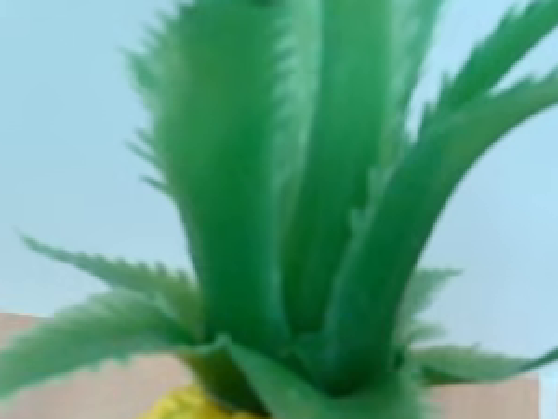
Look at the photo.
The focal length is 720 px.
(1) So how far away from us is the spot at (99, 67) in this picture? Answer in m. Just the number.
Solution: 0.267
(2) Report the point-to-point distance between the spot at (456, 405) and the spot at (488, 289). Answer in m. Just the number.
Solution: 0.096
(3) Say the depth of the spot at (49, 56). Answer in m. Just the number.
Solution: 0.267
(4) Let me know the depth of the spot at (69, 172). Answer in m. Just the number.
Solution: 0.332
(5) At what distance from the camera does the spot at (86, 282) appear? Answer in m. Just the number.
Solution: 0.431
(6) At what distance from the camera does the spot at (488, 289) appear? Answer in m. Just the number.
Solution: 0.359
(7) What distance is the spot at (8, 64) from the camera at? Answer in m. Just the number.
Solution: 0.274
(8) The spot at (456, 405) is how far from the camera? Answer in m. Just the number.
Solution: 0.416
